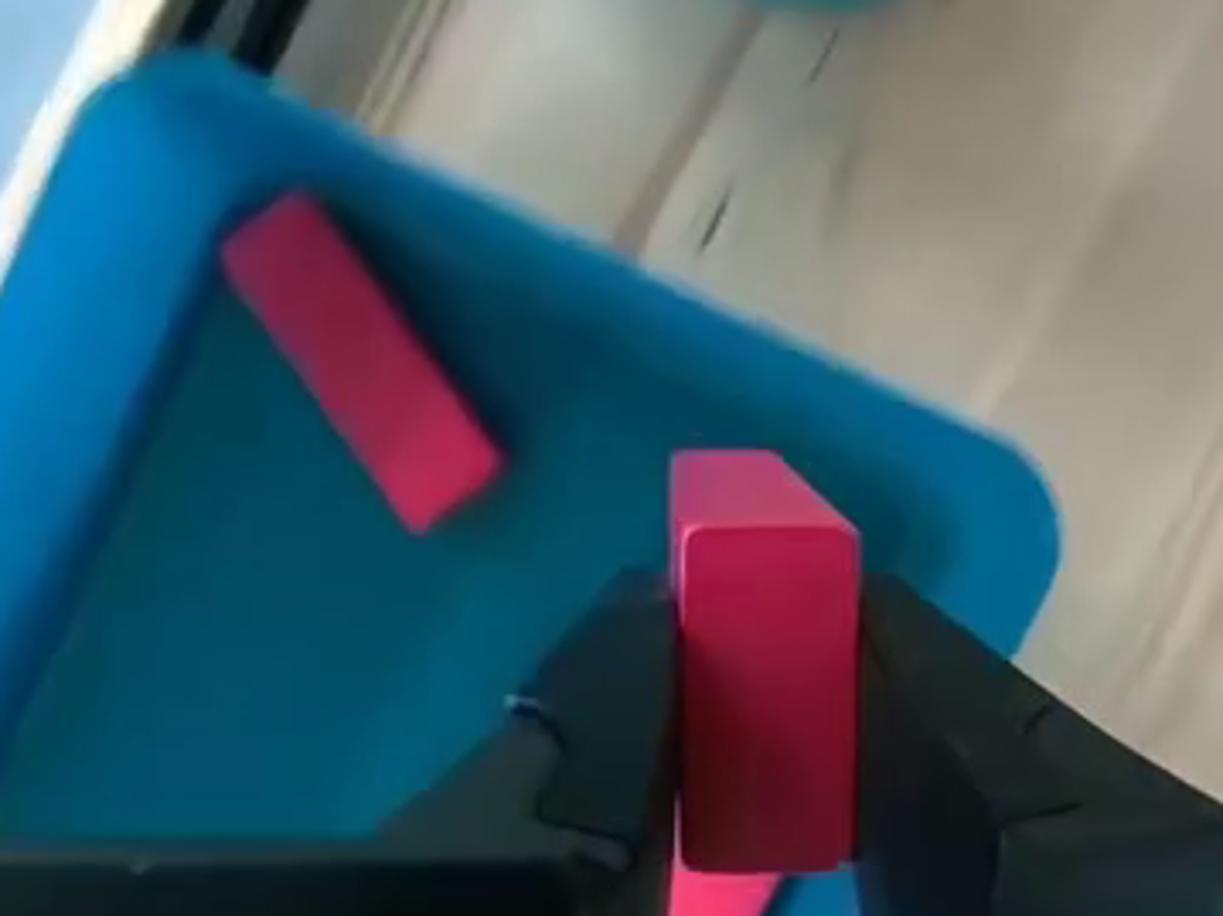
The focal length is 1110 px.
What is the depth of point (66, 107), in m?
0.253
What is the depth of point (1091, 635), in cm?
24.7
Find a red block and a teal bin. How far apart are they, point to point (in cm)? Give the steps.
Red block: at (294, 270), depth ≈ 23.6 cm
Teal bin: at (165, 658), depth ≈ 25.5 cm
Difference in the image plane ≈ 9.4 cm
Depth difference = 25.5 - 23.6 = 1.9 cm
Total distance = sqrt(difference in the image plane^2 + depth difference^2) = sqrt(9.4^2 + 1.9^2) = 9.6 cm
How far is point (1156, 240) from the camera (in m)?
0.245
